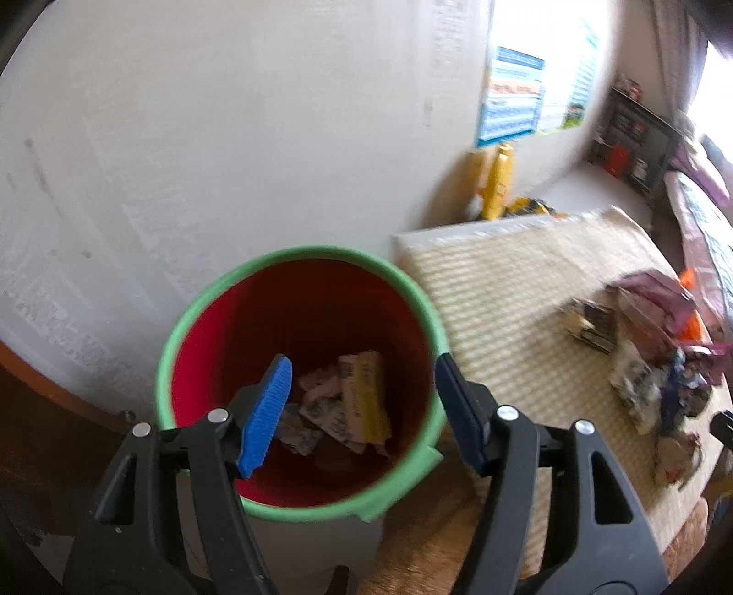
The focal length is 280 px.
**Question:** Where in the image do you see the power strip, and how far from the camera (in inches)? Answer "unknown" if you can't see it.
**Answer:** unknown

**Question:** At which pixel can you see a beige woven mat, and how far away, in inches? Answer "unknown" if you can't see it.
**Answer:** 518,284, 11.0 in

